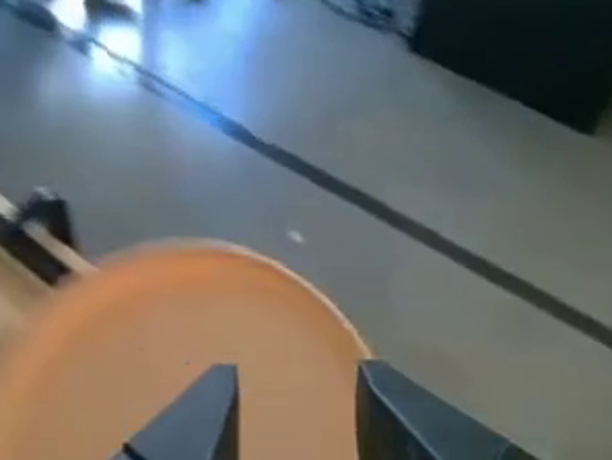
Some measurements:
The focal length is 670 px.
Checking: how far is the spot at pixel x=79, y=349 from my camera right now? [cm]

Close to 26.6 cm.

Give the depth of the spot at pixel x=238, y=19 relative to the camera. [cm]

Roughly 306.9 cm from the viewpoint.

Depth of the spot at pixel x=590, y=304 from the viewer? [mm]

Somewhere near 2003 mm.

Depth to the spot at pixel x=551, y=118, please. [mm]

Roughly 2758 mm.

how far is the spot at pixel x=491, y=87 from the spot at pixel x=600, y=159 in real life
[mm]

It comes to 525 mm.

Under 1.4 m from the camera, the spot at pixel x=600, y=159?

No.

